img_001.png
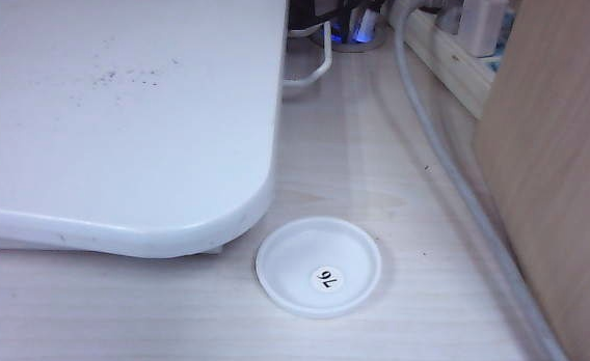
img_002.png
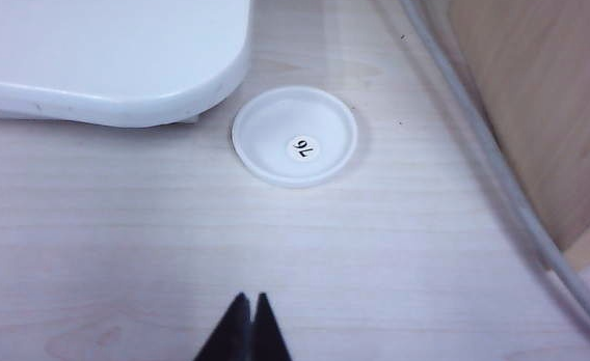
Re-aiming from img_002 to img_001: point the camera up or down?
up
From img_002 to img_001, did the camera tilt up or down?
up
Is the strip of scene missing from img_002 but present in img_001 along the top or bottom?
top
